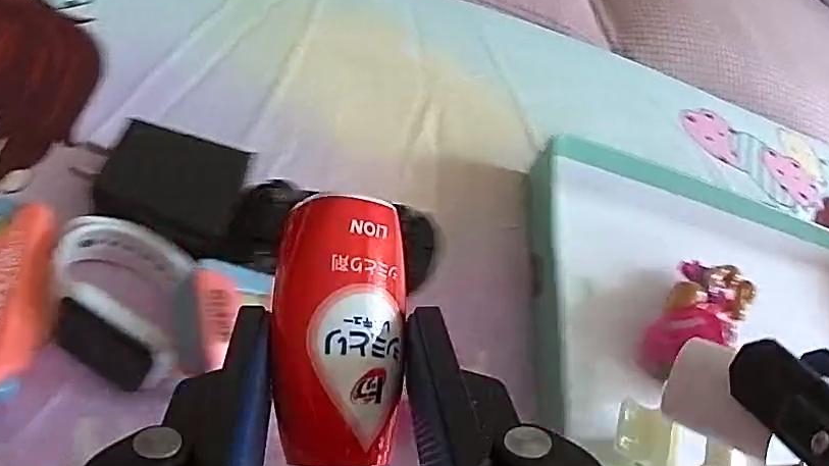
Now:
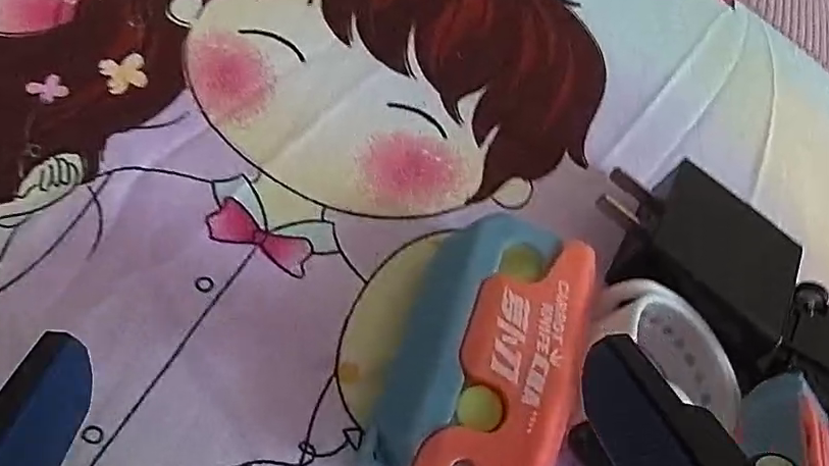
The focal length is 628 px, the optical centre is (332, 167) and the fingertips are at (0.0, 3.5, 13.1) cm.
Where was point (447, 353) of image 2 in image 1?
out of view
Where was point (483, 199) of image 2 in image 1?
out of view
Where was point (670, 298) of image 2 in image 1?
[110, 223]
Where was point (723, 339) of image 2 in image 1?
[176, 241]
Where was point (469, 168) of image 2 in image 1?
out of view
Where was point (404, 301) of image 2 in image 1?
out of view
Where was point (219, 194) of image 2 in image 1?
out of view
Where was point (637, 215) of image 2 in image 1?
[100, 170]
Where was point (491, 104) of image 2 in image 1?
[4, 122]
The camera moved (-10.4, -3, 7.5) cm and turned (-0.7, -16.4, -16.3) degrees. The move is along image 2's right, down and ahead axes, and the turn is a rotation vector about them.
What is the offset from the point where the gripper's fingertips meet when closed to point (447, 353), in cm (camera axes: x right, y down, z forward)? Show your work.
Same point in image 1: out of view, so can't triangulate
Depth by eye ~ 12.6 cm
Right of the camera ~ 2.4 cm
Down from the camera ~ 3.9 cm
Offset = (right, down, depth) - fingertips = (2.4, 3.9, 12.6) - (0.0, 3.5, 13.1) = (2.4, 0.4, -0.5) cm
Between the fingers? maybe
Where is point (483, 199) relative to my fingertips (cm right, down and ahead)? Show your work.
Same point in image 1: out of view, so can't triangulate
Depth by eye ~ 16.8 cm
Right of the camera = (x - centre x) * depth / focal length = (483 - 332) * 16.8 / 628 = 4.0 cm
Down from the camera = (y - centre y) * depth / focal length = (199 - 167) * 16.8 / 628 = 0.9 cm
Offset = (right, down, depth) - fingertips = (4.0, 0.9, 16.8) - (0.0, 3.5, 13.1) = (4.0, -2.6, 3.7) cm
Between the fingers? no
